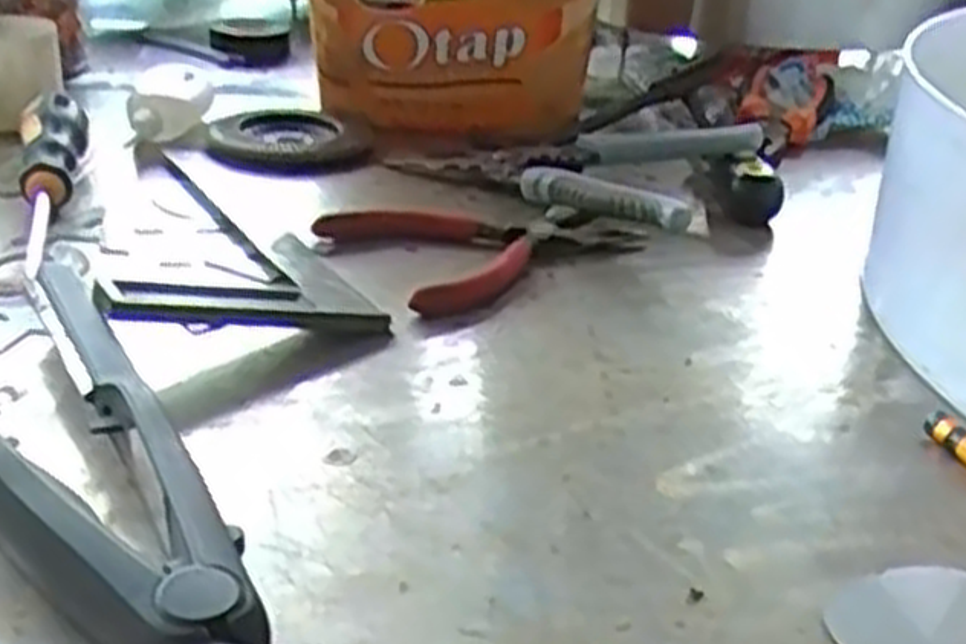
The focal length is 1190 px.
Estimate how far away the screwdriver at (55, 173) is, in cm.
57.8
